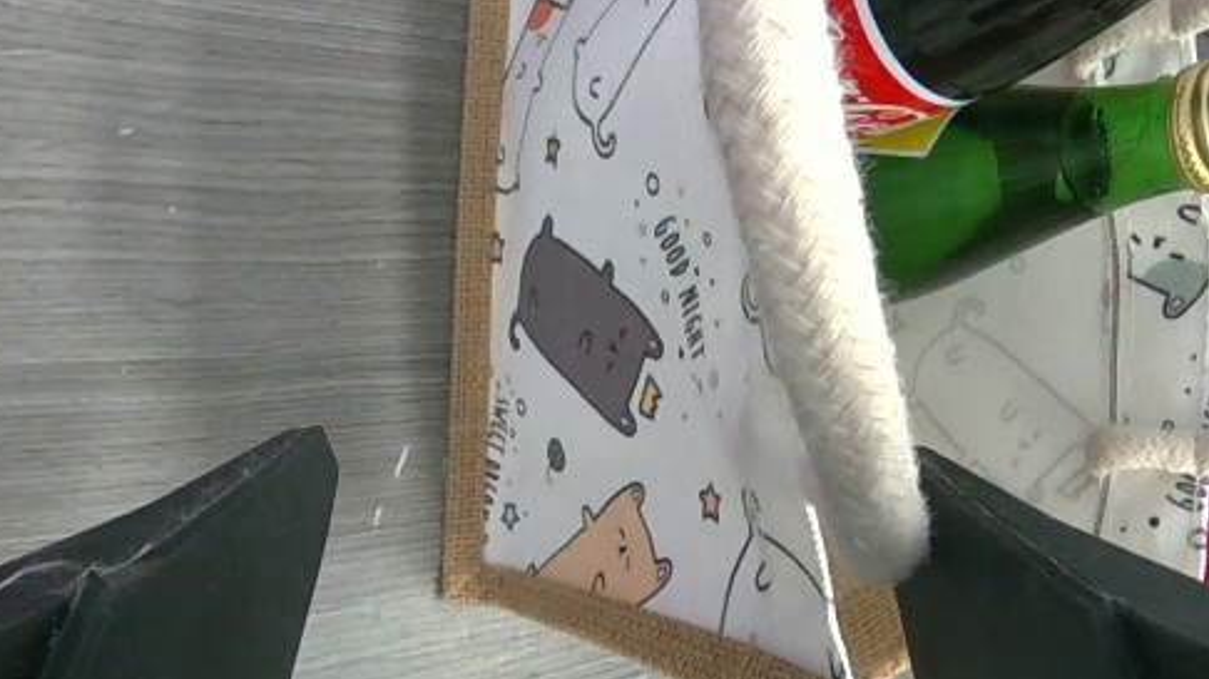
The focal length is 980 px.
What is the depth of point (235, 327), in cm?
26.3
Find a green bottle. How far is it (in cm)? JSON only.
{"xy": [1003, 175], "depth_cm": 23.9}
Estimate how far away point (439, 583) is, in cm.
29.3
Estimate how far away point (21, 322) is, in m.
0.23
